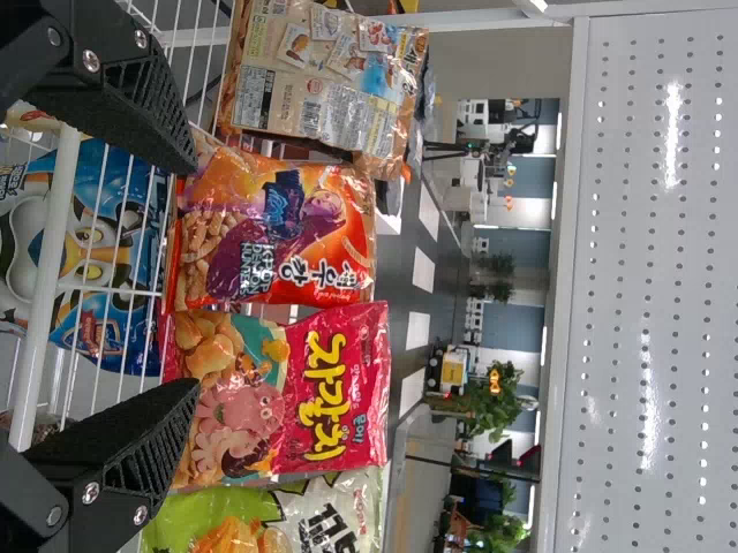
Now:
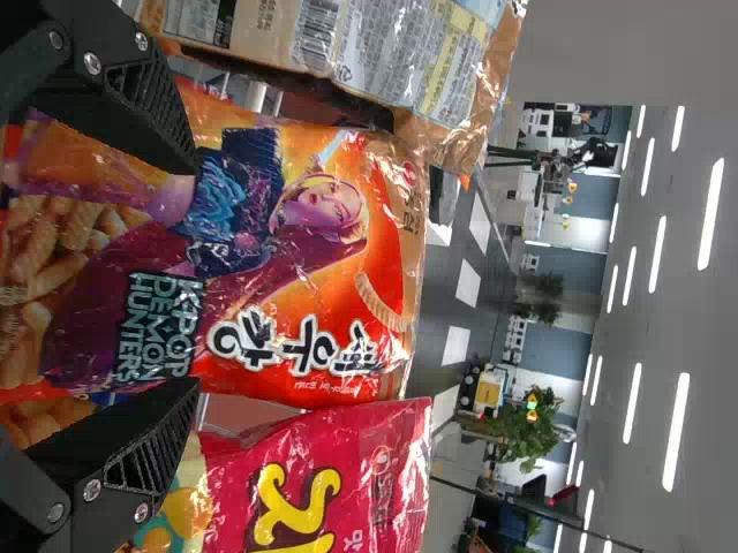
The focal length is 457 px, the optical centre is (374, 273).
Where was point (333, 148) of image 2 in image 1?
[325, 175]
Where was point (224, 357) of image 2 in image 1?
[286, 280]
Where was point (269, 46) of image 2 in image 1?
[287, 126]
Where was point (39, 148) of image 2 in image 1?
[195, 189]
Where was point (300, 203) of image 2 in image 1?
[312, 204]
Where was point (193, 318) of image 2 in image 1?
[271, 262]
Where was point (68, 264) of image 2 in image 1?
[213, 241]
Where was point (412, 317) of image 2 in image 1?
[372, 260]
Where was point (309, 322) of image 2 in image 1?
[323, 261]
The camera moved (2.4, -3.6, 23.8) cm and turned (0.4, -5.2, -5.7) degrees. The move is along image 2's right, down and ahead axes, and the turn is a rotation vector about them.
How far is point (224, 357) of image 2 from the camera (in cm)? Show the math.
Same point in image 1: (286, 280)
Lens distortion: small
Without the rotation = (286, 280) rotated by (-0.4, 5.2, 5.7) degrees = (328, 276)
Disparity in x = 328 - 224 = 104 px
Pixels from centre = 328 - 374 = -46 px
Depth = (focal length * move right - pixels from centre * move ahead) / disparity = (457 * 2.4 - (-46) * 23.8) / 104 = (1096.8 - (-1094.8)) / 104 = 2191.6 / 104 = 21.1 cm
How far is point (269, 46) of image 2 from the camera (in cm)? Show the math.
Same point in image 1: (287, 126)
Lens distortion: small
Without the rotation = (287, 126) rotated by (-0.4, 5.2, 5.7) degrees = (344, 125)
Disparity in y = 125 - 46 = 79 px
Pixels from centre = 125 - 273 = -148 px
Depth = (focal length * move down - pixels from centre * move ahead) / disparity = (457 * (-3.6) - (-148) * 23.8) / 79 = (-1645.2 - (-3522.4)) / 79 = 1877.2 / 79 = 23.8 cm
